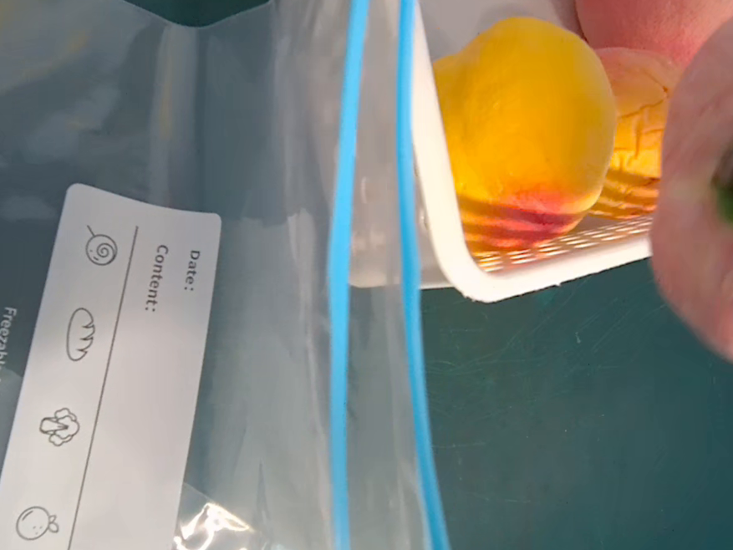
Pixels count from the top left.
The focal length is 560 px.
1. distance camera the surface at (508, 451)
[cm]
25.5
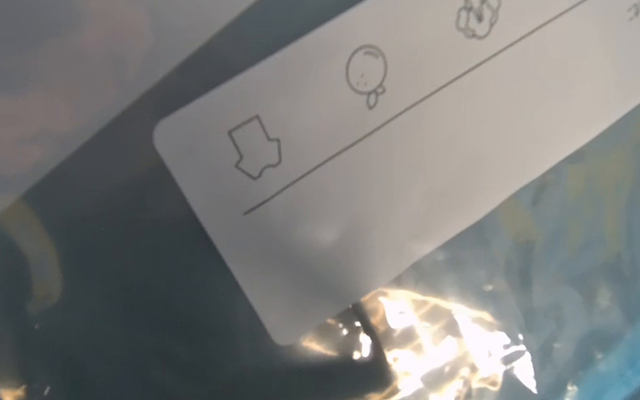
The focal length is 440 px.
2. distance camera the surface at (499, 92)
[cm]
9.6
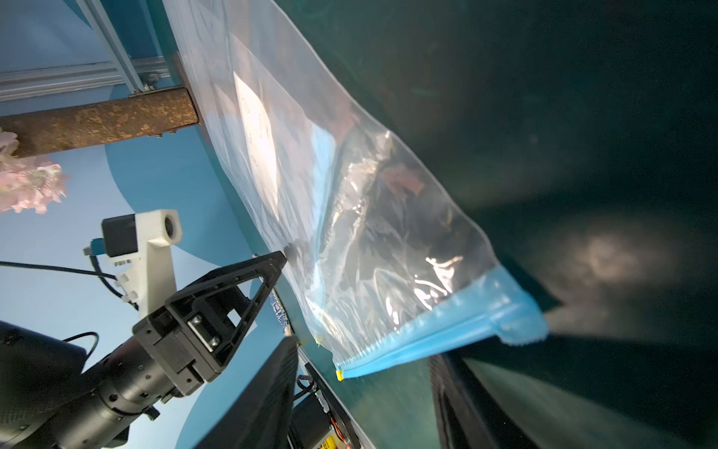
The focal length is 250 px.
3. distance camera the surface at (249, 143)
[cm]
22.1
